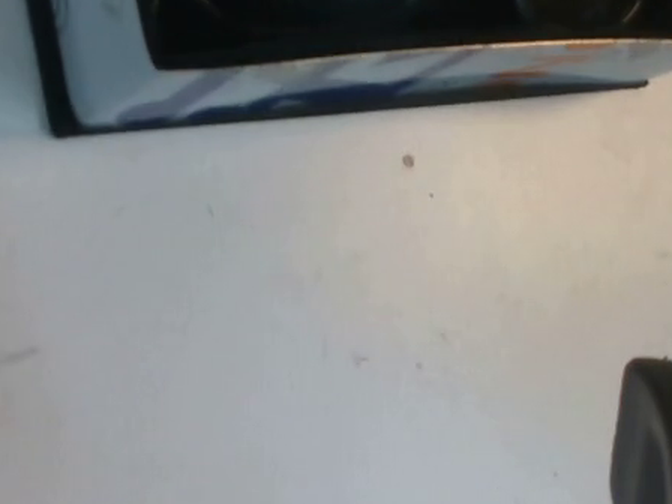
| 3D distance between the spot at pixel 632,419 and the spot at pixel 170,462 | 4.4 inches |
| the spot at pixel 170,462 range from camera | 7.4 inches |
| the spot at pixel 287,335 depth from viewpoint | 8.0 inches |
